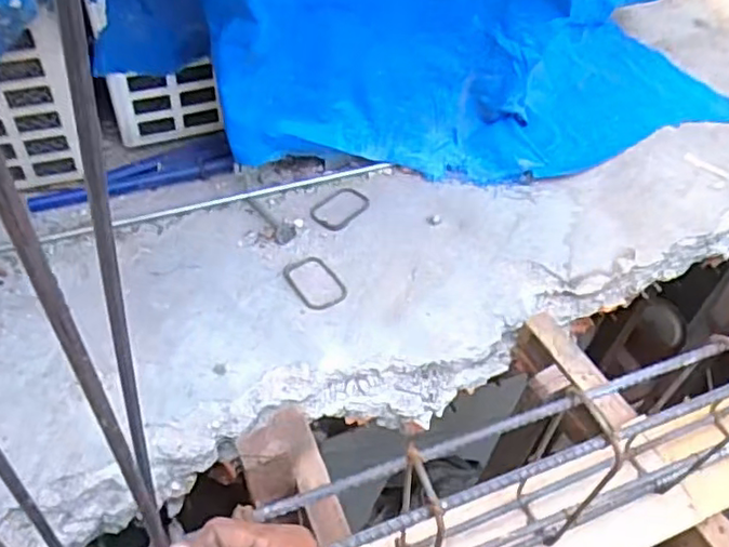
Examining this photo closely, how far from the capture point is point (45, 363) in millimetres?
1119

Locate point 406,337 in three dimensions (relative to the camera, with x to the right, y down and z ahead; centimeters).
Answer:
(7.6, 11.7, 122.1)

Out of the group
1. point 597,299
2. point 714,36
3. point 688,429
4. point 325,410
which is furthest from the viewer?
point 714,36

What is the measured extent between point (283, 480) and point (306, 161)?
79.6cm

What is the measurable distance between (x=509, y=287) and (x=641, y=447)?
0.405 m

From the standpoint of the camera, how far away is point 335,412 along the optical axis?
1.165 m

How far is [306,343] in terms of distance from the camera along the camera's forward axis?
3.956 feet

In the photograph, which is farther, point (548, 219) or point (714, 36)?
point (714, 36)

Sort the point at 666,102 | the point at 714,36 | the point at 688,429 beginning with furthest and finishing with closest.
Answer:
the point at 714,36, the point at 666,102, the point at 688,429

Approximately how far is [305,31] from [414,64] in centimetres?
27.9

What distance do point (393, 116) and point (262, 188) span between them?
0.326 m

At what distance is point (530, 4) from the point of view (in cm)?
137.5

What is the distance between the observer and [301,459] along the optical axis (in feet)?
3.358

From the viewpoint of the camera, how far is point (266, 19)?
1.106 metres

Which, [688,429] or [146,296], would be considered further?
[146,296]

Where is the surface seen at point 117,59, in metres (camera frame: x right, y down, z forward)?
(-0.499, -0.431, 1.356)

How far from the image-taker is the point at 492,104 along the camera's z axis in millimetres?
1510

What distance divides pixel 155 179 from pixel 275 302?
435mm

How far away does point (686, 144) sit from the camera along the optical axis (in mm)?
1636

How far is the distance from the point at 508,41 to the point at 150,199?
2.736 feet

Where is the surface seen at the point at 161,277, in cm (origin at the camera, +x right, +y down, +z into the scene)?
(-38.6, 0.7, 127.7)

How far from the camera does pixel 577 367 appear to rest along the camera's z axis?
114.5cm

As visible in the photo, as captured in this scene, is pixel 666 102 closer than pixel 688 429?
No
